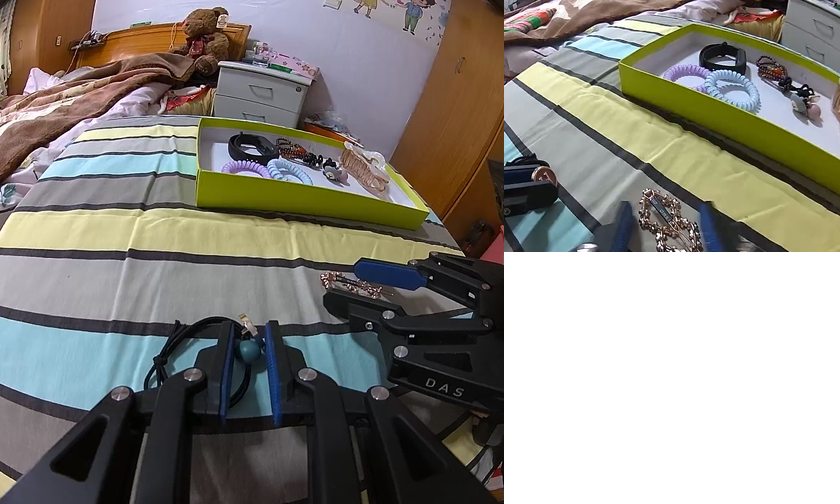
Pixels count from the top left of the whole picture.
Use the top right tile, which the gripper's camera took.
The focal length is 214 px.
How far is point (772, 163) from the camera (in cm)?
14.5
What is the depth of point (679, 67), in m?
0.21
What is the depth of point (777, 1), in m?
0.75
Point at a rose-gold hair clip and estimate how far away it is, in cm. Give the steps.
Position in the image: (671, 227)
Edges: (655, 245), (690, 220)
Span in pixels = sqrt((690 - 655)^2 + (245 - 220)^2) = 43 px
True span ≈ 2.5 cm
Distance from the camera = focal length * true span / span in pixels = 214 * 2.5 / 43 = 12.4 cm
